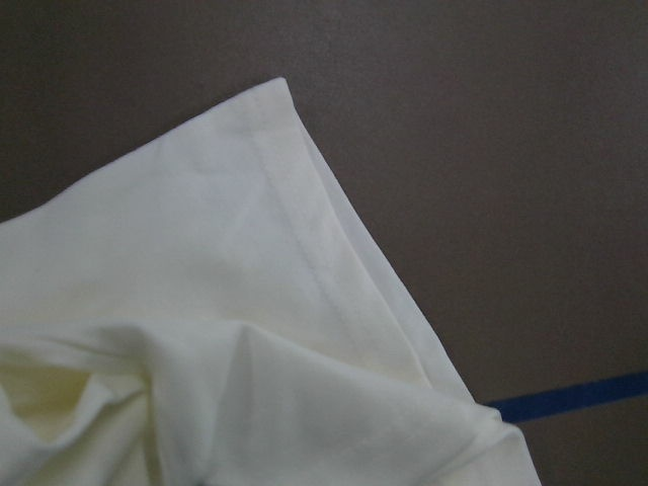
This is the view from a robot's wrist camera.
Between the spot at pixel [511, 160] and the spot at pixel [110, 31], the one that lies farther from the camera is the spot at pixel [511, 160].
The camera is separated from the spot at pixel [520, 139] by 20.8 cm.
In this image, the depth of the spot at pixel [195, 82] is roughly 17.7 cm.
